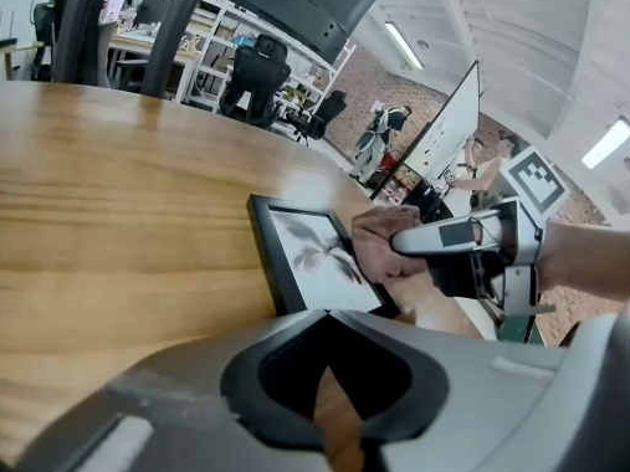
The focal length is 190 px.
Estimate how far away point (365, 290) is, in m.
0.169
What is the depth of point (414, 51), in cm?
243.8
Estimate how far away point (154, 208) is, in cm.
12.4
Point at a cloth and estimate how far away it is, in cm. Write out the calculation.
Position in the image: (380, 246)
Edges: (382, 204), (393, 280)
Span in pixels = √((393 - 382)² + (280 - 204)²) = 77 px
Physical span ≈ 7.9 cm
Distance from the camera = focal length × physical span / span in pixels = 190 × 7.9 / 77 = 19.5 cm
